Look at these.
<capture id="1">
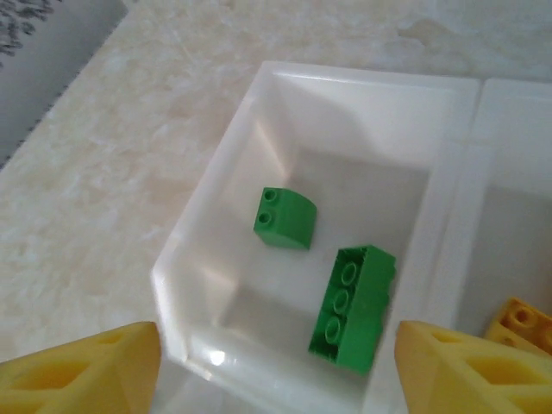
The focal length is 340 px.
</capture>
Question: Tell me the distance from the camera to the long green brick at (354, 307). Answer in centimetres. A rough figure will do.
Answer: About 17 cm

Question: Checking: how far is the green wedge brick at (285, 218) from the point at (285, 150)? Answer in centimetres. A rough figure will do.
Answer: About 5 cm

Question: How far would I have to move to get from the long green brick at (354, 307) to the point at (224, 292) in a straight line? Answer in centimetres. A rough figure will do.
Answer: About 9 cm

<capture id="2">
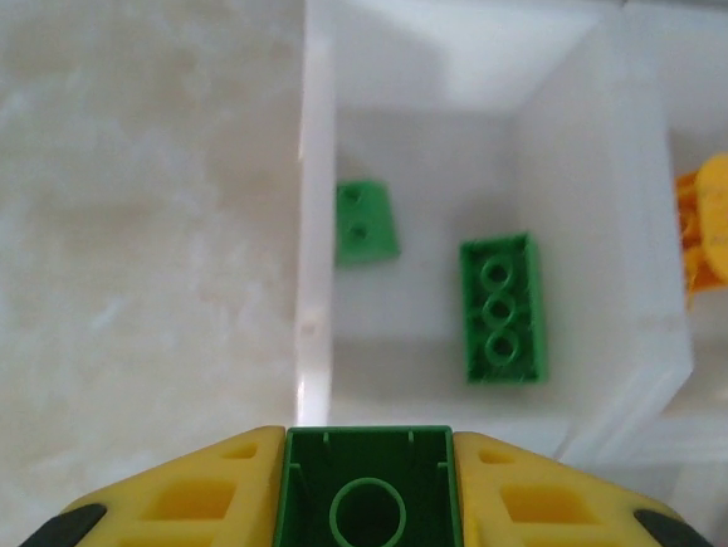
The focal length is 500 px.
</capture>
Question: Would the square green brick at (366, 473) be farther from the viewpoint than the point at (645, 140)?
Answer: No

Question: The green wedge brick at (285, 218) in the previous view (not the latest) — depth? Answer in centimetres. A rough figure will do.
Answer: About 22 cm

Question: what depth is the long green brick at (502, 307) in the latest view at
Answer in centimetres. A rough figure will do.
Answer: About 21 cm

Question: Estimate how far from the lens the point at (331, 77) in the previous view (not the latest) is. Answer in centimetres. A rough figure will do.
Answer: About 19 cm

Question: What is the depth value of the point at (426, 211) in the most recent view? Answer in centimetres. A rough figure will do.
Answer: About 24 cm

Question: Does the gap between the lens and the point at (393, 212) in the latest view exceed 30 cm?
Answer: No

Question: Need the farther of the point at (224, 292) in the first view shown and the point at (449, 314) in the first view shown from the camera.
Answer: The point at (224, 292) in the first view shown

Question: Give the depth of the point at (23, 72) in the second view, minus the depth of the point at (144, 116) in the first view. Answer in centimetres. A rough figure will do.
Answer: -11 cm

